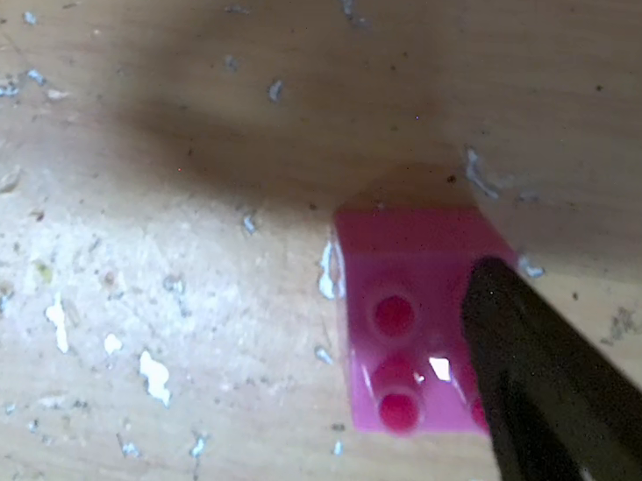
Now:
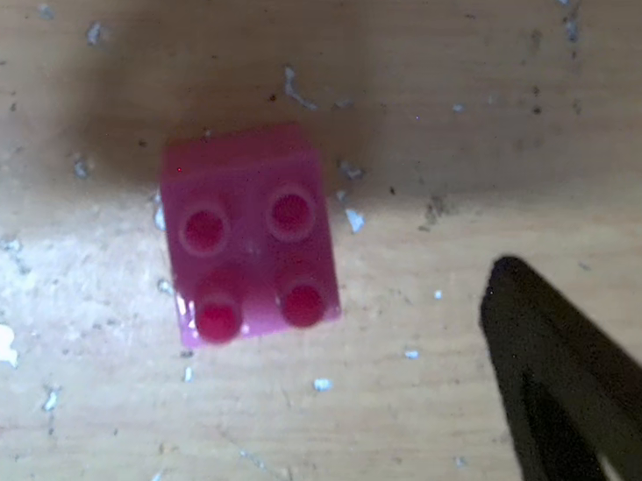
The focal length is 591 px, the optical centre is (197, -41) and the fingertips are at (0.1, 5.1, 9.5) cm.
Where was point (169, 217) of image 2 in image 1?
[346, 291]
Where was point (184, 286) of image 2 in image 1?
[363, 366]
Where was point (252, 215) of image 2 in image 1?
[438, 306]
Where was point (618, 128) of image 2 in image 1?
out of view
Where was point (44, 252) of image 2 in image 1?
[205, 298]
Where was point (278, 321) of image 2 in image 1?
[457, 421]
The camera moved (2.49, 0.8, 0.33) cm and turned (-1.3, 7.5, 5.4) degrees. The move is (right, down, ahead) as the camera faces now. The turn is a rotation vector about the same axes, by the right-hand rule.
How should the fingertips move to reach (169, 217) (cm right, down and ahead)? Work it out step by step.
Same point in image 1: (346, 291)
Lens distortion: small
With the camera's turn undone = (346, 291) rotated by (1.3, -7.5, -5.4) degrees = (293, 254)
Disparity in x = 293 − 169 = 124 px
Pixels from centre = 293 − 197 = 96 px
Depth = (focal length × move right − pixels from centre × move ahead) / disparity = (591 × 2.49 − 96 × 0.33) / 124 = (1471.59 − 31.68) / 124 = 1439.91 / 124 = 11.6 cm
Right of the camera ≈ -0.6 cm
Down from the camera ≈ 4.7 cm
From the fingertips = (right, down, depth) − fingertips = (-0.6, 4.7, 11.6) − (0.1, 5.1, 9.5) = (-0.7, -0.4, 2.1) cm
Would the fingertips close on that exact spot? no
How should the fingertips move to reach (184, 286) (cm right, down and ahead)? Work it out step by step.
Same point in image 1: (363, 366)
Lens distortion: small
With the camera's turn undone = (363, 366) rotated by (1.3, -7.5, -5.4) degrees = (315, 321)
Disparity in x = 315 − 184 = 131 px
Pixels from centre = 315 − 197 = 118 px
Depth = (focal length × move right − pixels from centre × move ahead) / disparity = (591 × 2.49 − 118 × 0.33) / 131 = (1471.59 − 38.94) / 131 = 1432.65 / 131 = 10.9 cm
Right of the camera ≈ -0.2 cm
Down from the camera ≈ 5.6 cm
From the fingertips = (right, down, depth) − fingertips = (-0.2, 5.6, 10.9) − (0.1, 5.1, 9.5) = (-0.3, 0.5, 1.4) cm
Would the fingertips close on that exact spot? maybe
